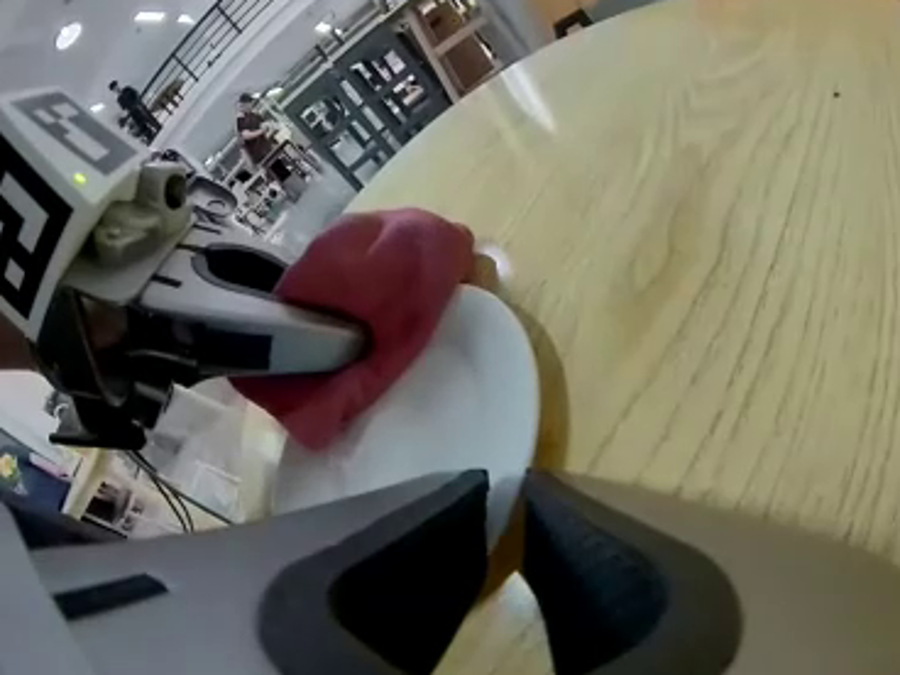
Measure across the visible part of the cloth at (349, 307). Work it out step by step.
Real size ≈ 7.6 cm
Edges: (297, 262), (411, 361)
Apparent size = sqrt((411 - 297)^2 + (361 - 262)^2) = 151 px
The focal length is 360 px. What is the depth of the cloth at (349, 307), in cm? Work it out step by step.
Depth = focal length * real size / apparent size = 360 * 7.6 / 151 = 18.1 cm
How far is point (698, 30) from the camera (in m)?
0.249
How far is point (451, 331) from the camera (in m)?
0.171
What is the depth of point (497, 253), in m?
0.210
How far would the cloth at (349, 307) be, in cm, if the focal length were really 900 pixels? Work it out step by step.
Depth = focal length * real size / apparent size = 900 * 7.6 / 151 = 45.3 cm
